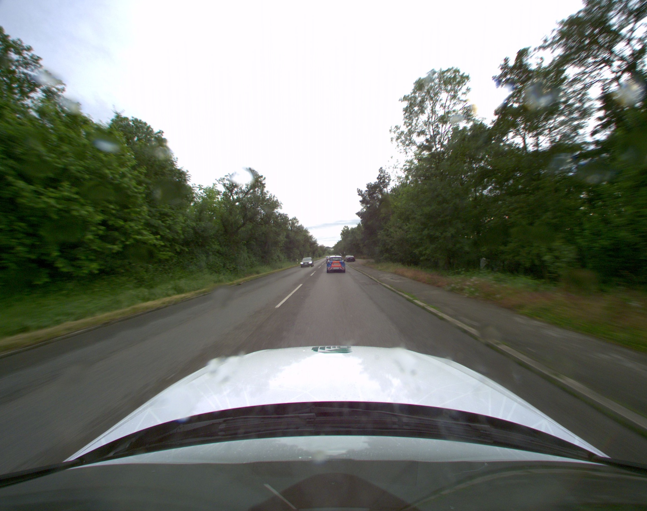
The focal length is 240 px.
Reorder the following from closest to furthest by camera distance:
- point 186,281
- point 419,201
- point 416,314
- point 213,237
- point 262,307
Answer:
point 416,314
point 262,307
point 186,281
point 419,201
point 213,237

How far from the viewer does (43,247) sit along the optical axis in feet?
28.6

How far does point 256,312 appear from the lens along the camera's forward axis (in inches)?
268

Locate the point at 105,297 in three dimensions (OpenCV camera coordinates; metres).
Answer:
(-8.73, 1.67, 9.51)

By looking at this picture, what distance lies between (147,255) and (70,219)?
5.00 meters

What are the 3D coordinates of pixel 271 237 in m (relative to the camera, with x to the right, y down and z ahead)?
(-7.87, -2.29, 33.67)

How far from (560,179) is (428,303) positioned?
10.1m

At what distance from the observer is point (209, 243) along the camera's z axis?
64.0 feet

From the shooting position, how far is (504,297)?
6.49 m

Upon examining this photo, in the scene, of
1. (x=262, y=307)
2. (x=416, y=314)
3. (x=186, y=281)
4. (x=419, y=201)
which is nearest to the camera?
(x=416, y=314)

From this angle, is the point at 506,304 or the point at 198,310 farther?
the point at 198,310

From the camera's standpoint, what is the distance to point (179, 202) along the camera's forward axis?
51.7 ft

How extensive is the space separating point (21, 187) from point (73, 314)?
4.47 m

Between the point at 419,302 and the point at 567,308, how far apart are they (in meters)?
3.23

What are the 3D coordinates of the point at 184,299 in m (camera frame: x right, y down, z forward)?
(-5.83, 1.83, 9.86)

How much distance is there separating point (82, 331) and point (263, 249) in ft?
96.2

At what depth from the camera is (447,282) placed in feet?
31.3

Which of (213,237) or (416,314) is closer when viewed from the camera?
(416,314)

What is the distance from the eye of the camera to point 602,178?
11.4 meters

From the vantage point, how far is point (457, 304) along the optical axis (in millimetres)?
6940

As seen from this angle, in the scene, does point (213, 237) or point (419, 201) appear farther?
point (213, 237)

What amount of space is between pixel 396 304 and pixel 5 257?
1285cm

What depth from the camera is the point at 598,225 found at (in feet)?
24.0
